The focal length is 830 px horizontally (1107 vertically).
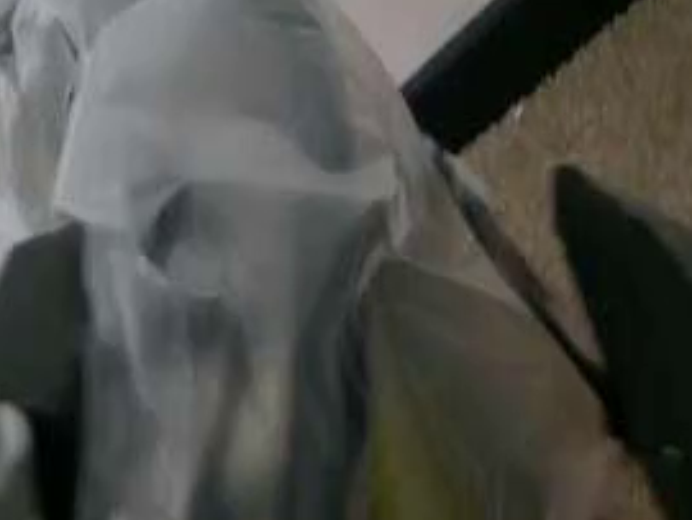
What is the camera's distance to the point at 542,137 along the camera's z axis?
0.448 m

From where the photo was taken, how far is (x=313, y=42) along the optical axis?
0.145m

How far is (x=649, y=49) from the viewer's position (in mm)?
425

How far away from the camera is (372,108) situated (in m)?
0.144

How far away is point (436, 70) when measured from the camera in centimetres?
45.2
